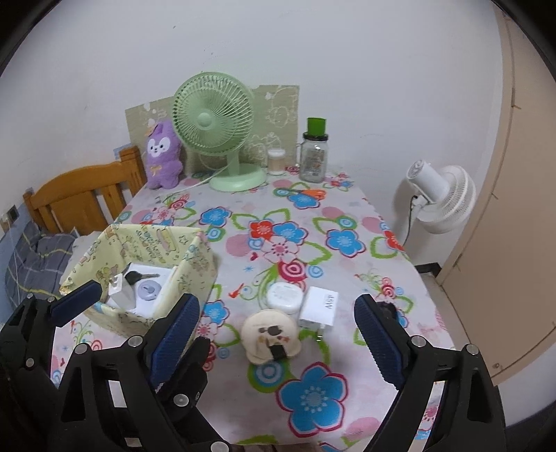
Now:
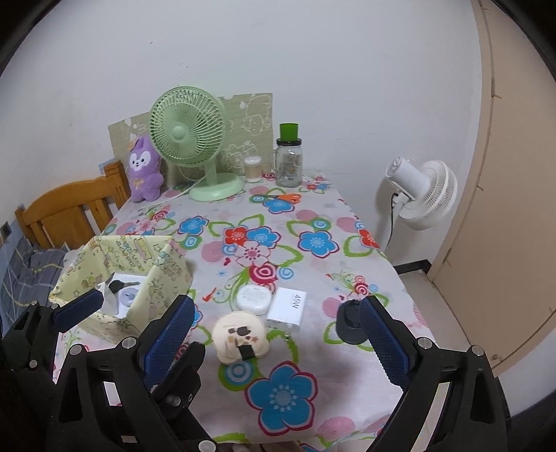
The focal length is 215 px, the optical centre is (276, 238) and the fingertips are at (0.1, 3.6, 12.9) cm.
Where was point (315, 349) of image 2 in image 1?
[345, 350]
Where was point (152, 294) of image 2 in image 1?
[181, 291]
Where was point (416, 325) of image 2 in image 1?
[437, 330]
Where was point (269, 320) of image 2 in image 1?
[301, 320]
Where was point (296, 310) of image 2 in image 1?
[329, 310]
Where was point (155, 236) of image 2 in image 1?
[181, 228]
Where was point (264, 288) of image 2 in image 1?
[295, 286]
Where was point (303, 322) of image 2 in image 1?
[335, 323]
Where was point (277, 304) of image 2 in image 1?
[310, 303]
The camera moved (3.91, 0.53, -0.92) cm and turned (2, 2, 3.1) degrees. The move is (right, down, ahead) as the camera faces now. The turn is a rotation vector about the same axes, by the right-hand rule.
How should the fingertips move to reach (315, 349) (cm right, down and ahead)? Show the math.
Match in image 1: (345, 350)
Lens distortion: too large to triangulate
Depth: about 24.8 cm
Right of the camera: about 5.1 cm
Down from the camera: about 14.4 cm
Offset = (right, down, depth) - fingertips = (5.1, 14.4, 24.8) - (0.1, 3.6, 12.9) = (5.0, 10.8, 11.9) cm
Between the fingers? no
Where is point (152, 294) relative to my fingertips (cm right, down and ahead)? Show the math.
Match in image 1: (181, 291)
Lens distortion: too large to triangulate
Depth: about 22.3 cm
Right of the camera: about -15.0 cm
Down from the camera: about 6.9 cm
Offset = (right, down, depth) - fingertips = (-15.0, 6.9, 22.3) - (0.1, 3.6, 12.9) = (-15.1, 3.3, 9.4) cm
Between the fingers? no
